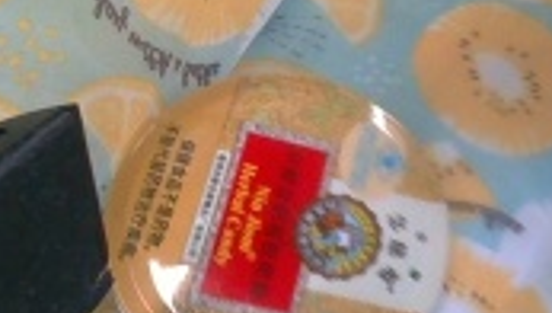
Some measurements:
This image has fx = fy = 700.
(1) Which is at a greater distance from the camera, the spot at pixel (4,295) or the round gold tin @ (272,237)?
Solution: The round gold tin @ (272,237)
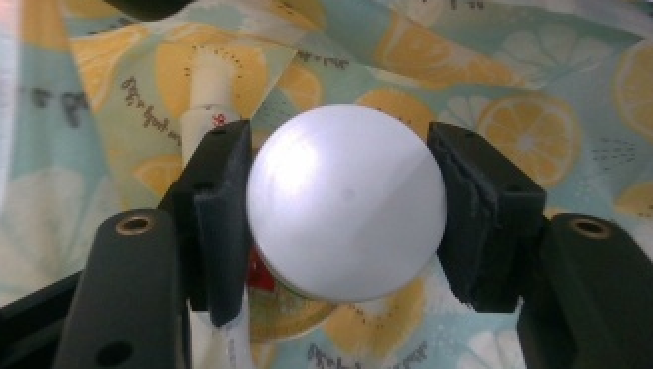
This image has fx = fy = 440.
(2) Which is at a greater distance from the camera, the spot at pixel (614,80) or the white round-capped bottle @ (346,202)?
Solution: The spot at pixel (614,80)
